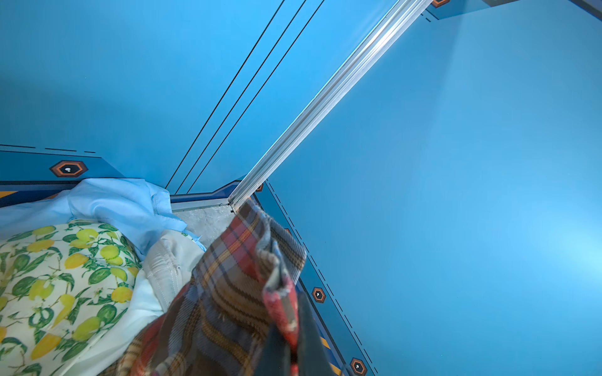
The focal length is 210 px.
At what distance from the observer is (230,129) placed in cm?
53.0

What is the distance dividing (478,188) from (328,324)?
0.509 m

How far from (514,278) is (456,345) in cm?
18.5

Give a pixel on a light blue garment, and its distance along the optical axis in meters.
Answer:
(124, 201), 0.382 meters

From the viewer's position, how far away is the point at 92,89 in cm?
30.3

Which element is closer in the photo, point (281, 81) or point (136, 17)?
point (136, 17)

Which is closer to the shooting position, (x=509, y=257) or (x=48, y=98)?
(x=48, y=98)

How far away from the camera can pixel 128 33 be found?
0.907ft

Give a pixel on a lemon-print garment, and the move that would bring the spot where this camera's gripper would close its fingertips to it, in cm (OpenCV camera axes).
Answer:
[65,276], offset (-31.1, 6.6, 19.1)

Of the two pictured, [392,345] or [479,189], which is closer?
[479,189]

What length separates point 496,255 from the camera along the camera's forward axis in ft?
1.421

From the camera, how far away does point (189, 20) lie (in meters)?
0.302

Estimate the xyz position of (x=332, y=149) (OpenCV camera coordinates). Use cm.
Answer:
(11.0, -9.7, 62.4)

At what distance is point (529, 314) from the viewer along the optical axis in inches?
16.08

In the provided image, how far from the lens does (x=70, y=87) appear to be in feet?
0.942

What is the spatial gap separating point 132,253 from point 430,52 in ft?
2.387

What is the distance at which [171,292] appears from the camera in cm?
29.8

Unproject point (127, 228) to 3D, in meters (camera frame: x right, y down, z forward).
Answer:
(-0.286, 0.070, 0.359)

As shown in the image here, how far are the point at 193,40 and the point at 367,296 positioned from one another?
25.78 inches
